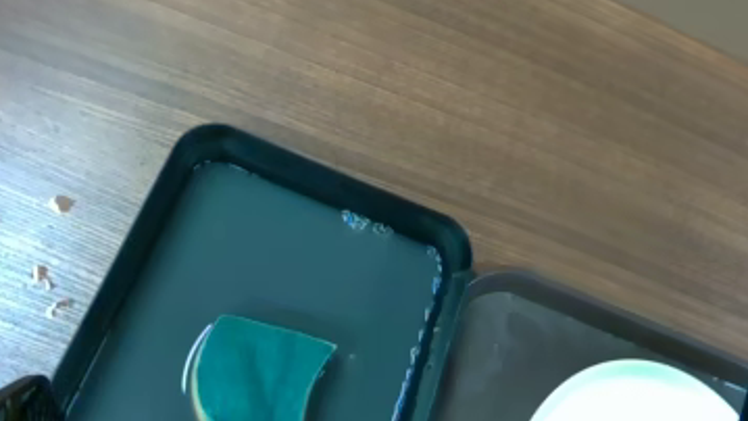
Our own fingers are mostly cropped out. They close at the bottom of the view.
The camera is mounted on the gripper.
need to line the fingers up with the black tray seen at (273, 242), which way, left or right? It's left for the black tray seen at (273, 242).
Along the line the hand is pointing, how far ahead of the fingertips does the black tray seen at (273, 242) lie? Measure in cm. Roughly 28.3 centimetres.
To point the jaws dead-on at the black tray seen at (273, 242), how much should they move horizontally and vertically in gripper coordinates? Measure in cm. Move 7.9 centimetres to the left and 15.0 centimetres down.
